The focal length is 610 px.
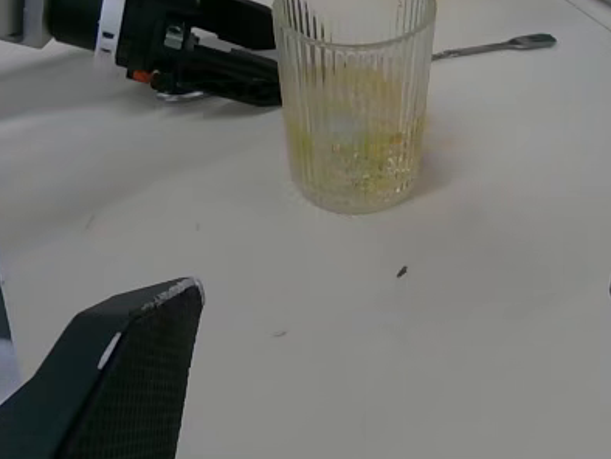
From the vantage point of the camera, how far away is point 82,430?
6.2 centimetres

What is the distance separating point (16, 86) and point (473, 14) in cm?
29.4

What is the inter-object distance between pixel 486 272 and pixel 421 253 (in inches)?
1.20

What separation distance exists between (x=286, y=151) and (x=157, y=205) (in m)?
0.073

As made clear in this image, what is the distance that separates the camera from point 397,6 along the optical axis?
277 millimetres

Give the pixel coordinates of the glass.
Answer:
(352, 87)

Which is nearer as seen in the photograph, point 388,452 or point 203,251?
point 388,452

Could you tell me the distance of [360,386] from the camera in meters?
0.234

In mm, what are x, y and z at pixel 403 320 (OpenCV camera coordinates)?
(42, 38, 254)

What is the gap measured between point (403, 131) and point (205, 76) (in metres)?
0.126

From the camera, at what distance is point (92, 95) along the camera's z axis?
362mm

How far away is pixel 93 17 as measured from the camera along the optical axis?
0.330 m

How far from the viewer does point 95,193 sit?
31.0 cm

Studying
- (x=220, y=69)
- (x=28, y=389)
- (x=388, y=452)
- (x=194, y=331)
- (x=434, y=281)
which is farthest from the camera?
(x=220, y=69)

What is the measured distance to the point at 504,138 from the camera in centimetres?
32.8

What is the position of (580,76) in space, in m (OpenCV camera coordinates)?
(0.168, -0.094, 0.363)

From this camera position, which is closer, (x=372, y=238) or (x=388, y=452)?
(x=388, y=452)

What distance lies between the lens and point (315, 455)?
0.709ft
